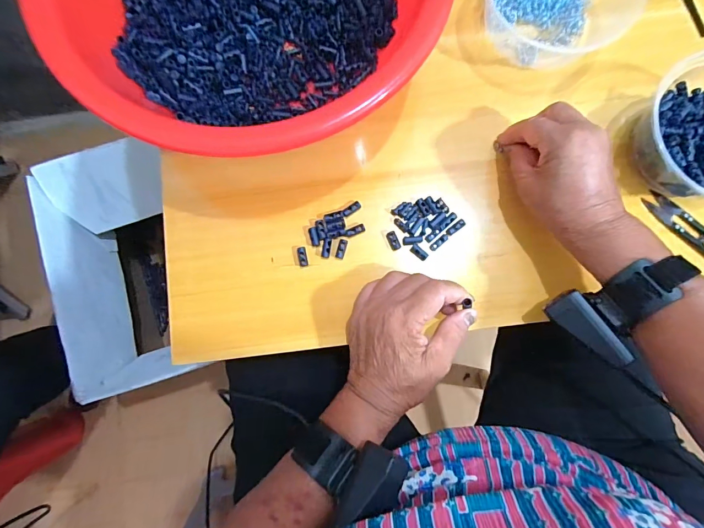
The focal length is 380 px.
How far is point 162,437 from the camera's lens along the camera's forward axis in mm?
829

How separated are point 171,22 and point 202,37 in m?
0.029

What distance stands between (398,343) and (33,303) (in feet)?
3.200

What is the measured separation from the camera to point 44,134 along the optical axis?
0.936m

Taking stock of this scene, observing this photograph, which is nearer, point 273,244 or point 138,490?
point 273,244

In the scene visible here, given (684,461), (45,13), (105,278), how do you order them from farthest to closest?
(105,278)
(684,461)
(45,13)

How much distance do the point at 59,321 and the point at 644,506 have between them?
717 mm

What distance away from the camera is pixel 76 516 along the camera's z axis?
789mm

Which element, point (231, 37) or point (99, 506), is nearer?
point (231, 37)

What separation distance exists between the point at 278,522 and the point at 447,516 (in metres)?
0.122

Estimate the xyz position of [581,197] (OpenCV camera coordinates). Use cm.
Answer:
(17.9, -5.2, 30.0)

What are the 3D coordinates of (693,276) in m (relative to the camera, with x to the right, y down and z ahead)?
(0.251, 0.009, 0.282)

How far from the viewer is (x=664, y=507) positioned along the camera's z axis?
0.213m

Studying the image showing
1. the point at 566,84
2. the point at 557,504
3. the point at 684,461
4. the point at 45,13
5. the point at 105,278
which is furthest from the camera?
the point at 105,278

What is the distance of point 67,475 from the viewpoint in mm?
817

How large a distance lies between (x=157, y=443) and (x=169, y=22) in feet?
2.651

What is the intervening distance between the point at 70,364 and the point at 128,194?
290 millimetres

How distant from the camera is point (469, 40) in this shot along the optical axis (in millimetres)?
396

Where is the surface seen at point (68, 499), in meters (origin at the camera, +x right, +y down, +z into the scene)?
(-0.601, 0.499, 0.812)

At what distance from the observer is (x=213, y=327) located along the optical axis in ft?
1.200

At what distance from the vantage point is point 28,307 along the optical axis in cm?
88.1

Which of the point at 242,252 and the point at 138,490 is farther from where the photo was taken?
the point at 138,490

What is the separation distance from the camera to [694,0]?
1.272ft
